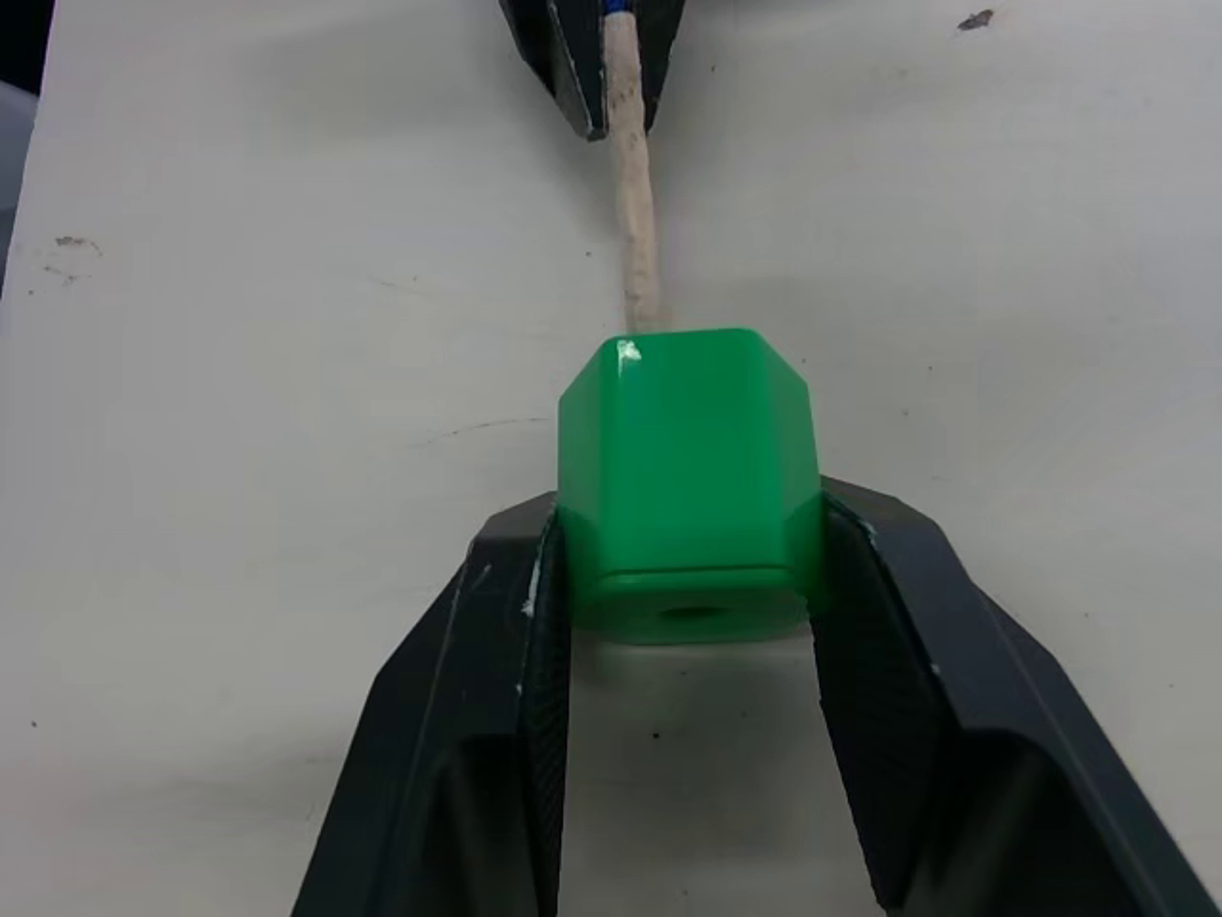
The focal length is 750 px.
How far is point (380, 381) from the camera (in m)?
0.113
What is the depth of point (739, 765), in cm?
9.1
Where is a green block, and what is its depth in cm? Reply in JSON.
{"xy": [690, 469], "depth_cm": 7.8}
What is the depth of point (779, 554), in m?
0.074
